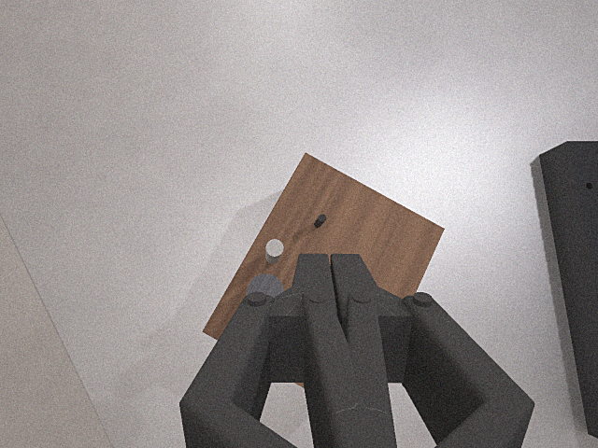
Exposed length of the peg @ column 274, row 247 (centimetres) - 4.3 centimetres
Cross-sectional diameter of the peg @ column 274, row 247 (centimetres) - 0.8 centimetres
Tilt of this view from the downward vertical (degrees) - 12 degrees
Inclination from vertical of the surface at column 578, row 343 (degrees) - 0 degrees
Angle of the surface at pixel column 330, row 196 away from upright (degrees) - 90 degrees
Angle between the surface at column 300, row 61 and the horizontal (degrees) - 0 degrees
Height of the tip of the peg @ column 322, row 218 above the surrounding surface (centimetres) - 1.8 centimetres
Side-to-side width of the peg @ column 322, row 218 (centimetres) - 0.4 centimetres
